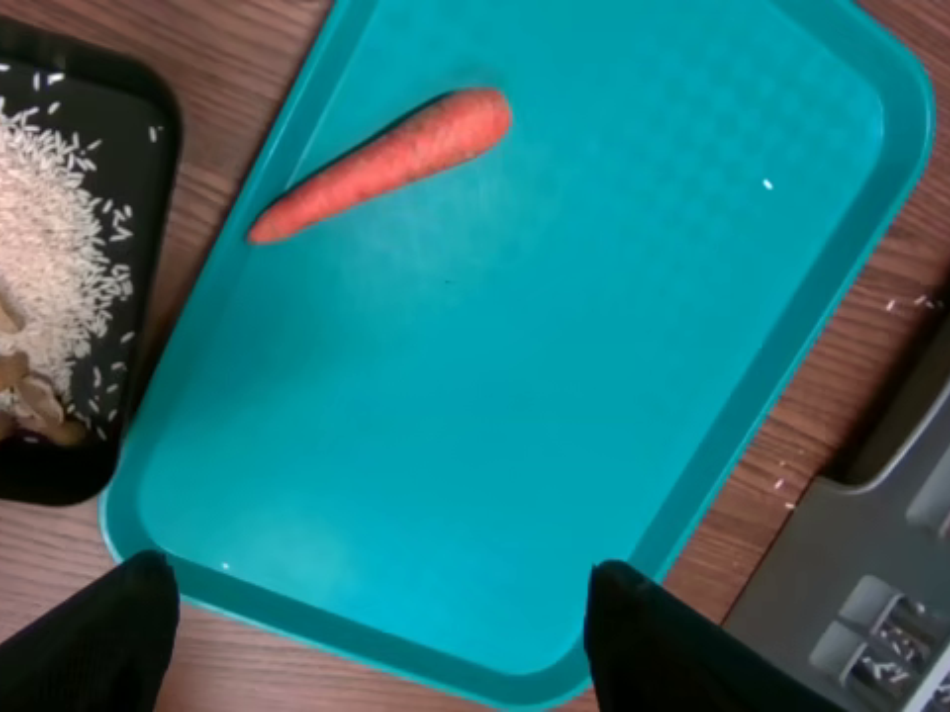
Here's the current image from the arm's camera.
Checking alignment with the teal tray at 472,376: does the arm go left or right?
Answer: right
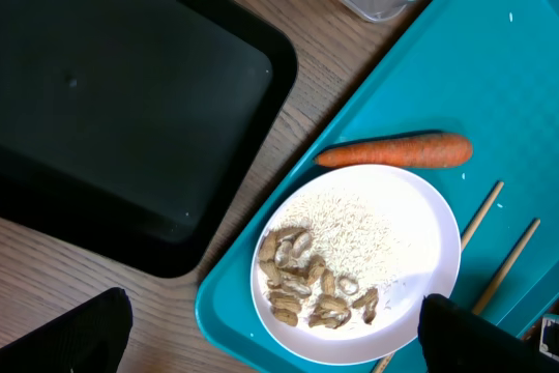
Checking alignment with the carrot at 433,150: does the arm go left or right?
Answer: right
